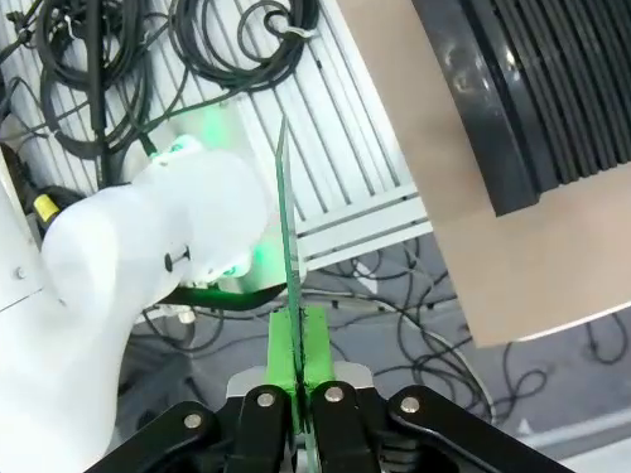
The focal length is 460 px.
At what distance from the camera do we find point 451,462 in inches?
3.56

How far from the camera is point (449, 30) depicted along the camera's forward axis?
26.7 centimetres

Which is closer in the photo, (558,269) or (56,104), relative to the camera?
(558,269)

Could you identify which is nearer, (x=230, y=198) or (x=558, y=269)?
(x=558, y=269)

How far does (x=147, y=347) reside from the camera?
1.624m

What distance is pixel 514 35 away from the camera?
27.1cm

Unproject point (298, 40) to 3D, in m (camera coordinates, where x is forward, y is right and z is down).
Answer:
(0.465, -0.019, -0.211)

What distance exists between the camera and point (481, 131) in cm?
27.8

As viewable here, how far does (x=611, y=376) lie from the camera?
111.4 centimetres

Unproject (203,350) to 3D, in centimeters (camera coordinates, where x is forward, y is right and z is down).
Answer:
(162.2, -41.2, 42.0)

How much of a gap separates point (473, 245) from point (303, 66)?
280mm

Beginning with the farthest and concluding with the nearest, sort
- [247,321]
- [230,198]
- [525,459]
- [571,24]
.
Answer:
1. [247,321]
2. [230,198]
3. [571,24]
4. [525,459]

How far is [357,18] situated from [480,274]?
22.4cm

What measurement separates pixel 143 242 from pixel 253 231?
0.604 ft

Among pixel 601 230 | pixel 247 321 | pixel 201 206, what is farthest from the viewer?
pixel 247 321

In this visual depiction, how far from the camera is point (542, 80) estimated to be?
0.275m

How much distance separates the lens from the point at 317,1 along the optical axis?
1.515 ft

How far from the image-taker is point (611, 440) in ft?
3.819

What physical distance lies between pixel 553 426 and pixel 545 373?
0.216 m

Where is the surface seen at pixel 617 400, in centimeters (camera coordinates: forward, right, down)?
(112.6, 92.1, 51.3)

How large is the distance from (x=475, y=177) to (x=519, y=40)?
0.108m

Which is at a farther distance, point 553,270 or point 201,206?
point 201,206

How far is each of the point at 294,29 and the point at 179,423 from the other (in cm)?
43.9
